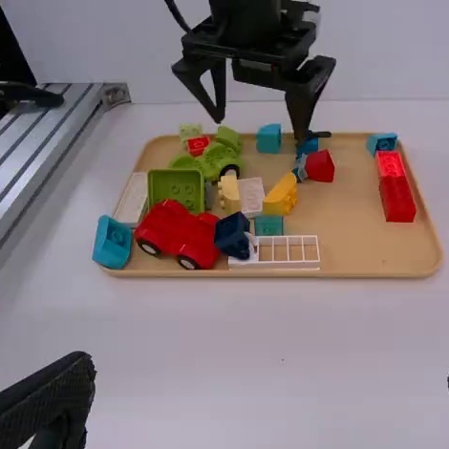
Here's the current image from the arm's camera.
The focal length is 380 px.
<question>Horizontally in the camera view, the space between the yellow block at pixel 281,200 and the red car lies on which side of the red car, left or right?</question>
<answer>right</answer>
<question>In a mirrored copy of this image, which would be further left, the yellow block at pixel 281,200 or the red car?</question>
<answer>the yellow block</answer>
